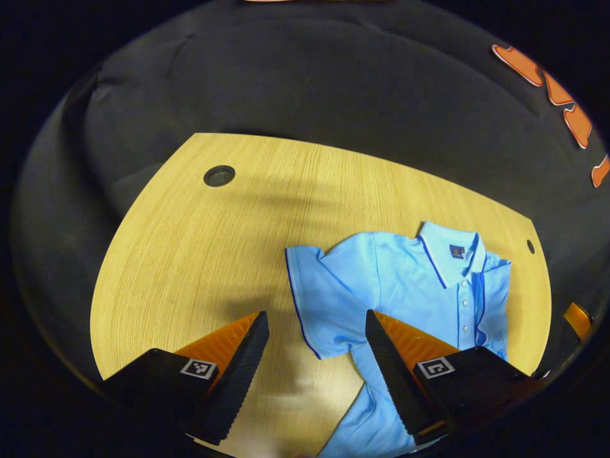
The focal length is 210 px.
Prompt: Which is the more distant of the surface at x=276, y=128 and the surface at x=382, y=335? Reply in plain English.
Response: It would be the surface at x=276, y=128.

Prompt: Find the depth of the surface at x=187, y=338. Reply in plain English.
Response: I'd say 176mm.

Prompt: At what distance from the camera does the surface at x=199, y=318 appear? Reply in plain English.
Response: The surface at x=199, y=318 sits about 195mm away.

